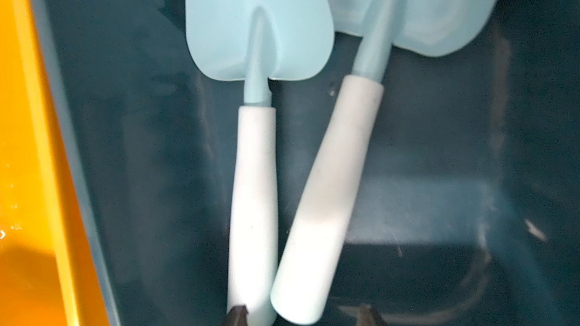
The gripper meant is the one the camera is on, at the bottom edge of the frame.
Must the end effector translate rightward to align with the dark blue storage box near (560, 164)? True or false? true
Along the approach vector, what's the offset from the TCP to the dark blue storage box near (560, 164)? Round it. 0.02 metres
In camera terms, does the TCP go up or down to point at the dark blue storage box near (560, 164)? up
